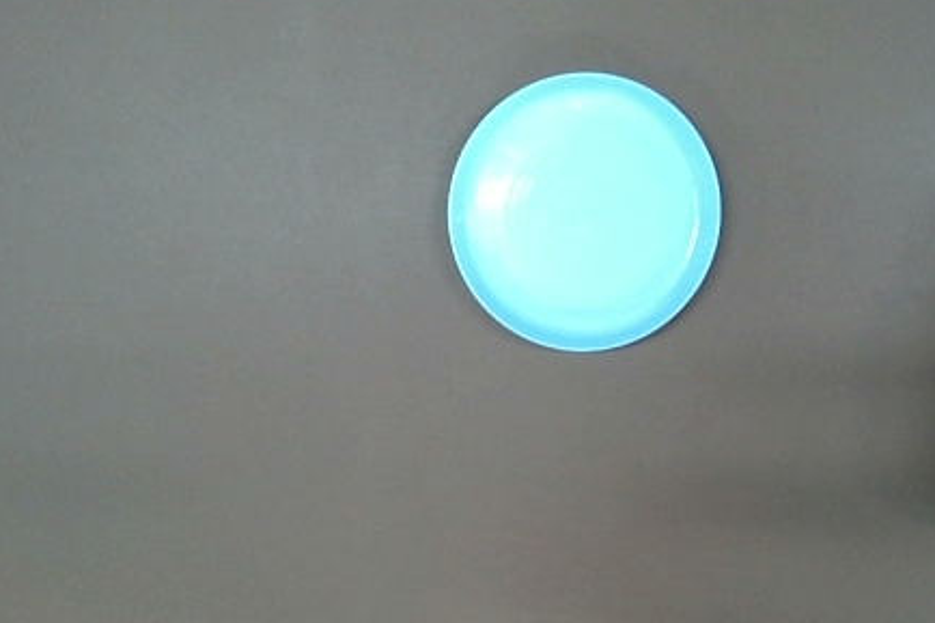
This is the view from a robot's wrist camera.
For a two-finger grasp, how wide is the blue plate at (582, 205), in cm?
18cm
